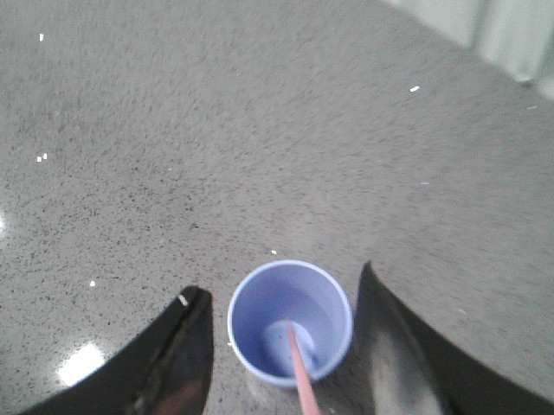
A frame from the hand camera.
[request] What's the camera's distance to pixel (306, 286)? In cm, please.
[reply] Close to 30.6 centimeters.
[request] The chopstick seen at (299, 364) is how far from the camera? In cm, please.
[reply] Its depth is about 25.4 centimeters.
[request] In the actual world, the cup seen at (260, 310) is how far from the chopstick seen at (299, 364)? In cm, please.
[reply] It comes to 7.7 centimeters.
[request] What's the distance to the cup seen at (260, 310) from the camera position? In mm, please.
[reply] 326 millimeters from the camera.
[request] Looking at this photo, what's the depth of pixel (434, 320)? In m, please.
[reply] That's 0.376 meters.
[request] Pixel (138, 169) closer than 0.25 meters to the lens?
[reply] no
